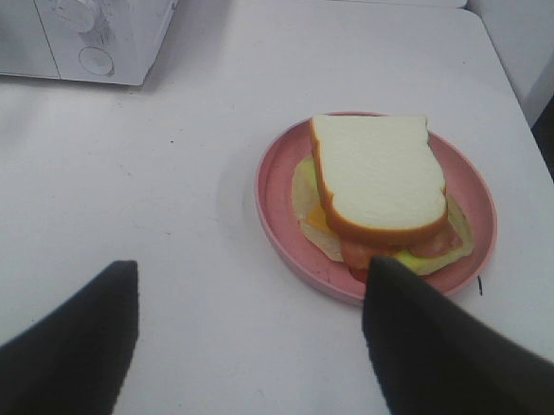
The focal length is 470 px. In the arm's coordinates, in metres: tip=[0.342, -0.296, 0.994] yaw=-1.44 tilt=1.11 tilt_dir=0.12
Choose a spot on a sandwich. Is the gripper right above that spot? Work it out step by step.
Sandwich: at (379, 183)
Going straight down, the gripper lands: below the picture
Error right in the picture ≈ 0.117 m
Error up in the picture ≈ 0.199 m
Picture right, in the arm's axes = (cos(yaw), sin(yaw)) = (cos(-1.44), sin(-1.44)) = (0.130, -0.991)
Picture up, in the arm's axes = (-sin(yaw), cos(yaw)) = (0.991, 0.130)
Move = error right × picture right + error up × picture up = 0.117 × (0.130, -0.991) + 0.199 × (0.991, 0.130) = (0.212, -0.090) m
Target = tip + move = (0.342, -0.296) + (0.212, -0.090) = (0.554, -0.386) m
Length of the move = √(0.212² + (-0.090)²) = 0.230 m
Lined up (within 0.02 m)? 0.230 ≥ 0.02, so no
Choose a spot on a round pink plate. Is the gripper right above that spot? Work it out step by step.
Round pink plate: at (275, 210)
Going straight down, the gripper lands: below the picture
Error right in the picture ≈ 0.035 m
Error up in the picture ≈ 0.205 m
Picture right, in the arm's axes = (cos(yaw), sin(yaw)) = (cos(-1.44), sin(-1.44)) = (0.130, -0.991)
Picture up, in the arm's axes = (-sin(yaw), cos(yaw)) = (0.991, 0.130)
Move = error right × picture right + error up × picture up = 0.035 × (0.130, -0.991) + 0.205 × (0.991, 0.130) = (0.208, -0.008) m
Target = tip + move = (0.342, -0.296) + (0.208, -0.008) = (0.550, -0.304) m
Length of the move = √(0.208² + (-0.008)²) = 0.208 m
Lined up (within 0.02 m)? 0.208 ≥ 0.02, so no
